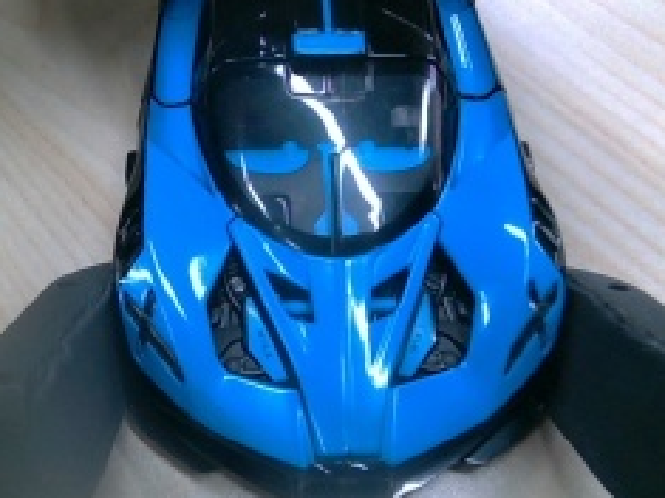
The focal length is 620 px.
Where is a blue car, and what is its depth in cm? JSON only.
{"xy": [340, 247], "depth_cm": 8.0}
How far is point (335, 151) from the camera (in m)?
0.085
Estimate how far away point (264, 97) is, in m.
0.087
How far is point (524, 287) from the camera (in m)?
0.077
